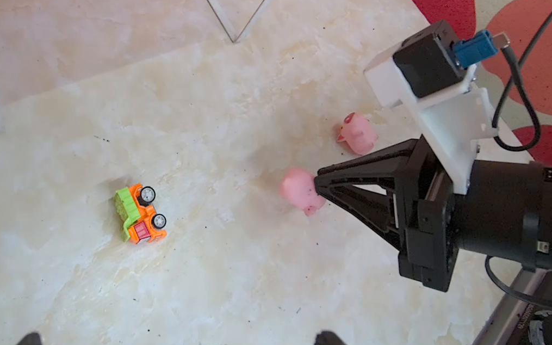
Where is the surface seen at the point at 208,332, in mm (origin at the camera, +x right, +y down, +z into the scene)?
(-58, 122, 308)

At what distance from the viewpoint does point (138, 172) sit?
314 mm

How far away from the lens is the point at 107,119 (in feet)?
1.024

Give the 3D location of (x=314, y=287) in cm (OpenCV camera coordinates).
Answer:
(3.1, 10.1, 38.1)

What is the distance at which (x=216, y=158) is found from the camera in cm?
36.5

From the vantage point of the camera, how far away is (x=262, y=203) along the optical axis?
37.9 cm

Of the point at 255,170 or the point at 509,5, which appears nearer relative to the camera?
the point at 255,170

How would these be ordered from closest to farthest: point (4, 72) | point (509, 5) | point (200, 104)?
point (4, 72) < point (200, 104) < point (509, 5)

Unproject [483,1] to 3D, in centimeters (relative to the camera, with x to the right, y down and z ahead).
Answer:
(32.7, -26.6, 68.5)

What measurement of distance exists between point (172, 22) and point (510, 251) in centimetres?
34.5

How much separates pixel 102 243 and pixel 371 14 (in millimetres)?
518

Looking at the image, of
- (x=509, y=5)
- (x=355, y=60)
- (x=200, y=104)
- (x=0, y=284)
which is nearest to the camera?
(x=0, y=284)

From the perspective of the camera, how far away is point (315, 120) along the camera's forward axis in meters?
0.459

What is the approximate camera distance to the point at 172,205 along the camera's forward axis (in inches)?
12.71

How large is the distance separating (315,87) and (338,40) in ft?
0.331

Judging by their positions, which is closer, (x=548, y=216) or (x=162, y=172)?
(x=548, y=216)

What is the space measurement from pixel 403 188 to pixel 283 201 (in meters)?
0.140

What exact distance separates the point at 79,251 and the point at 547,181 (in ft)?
1.021

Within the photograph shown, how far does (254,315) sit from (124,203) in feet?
0.485

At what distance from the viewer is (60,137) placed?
283mm

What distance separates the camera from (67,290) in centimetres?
25.4

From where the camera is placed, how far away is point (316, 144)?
446 mm

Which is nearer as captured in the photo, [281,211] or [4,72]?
[4,72]
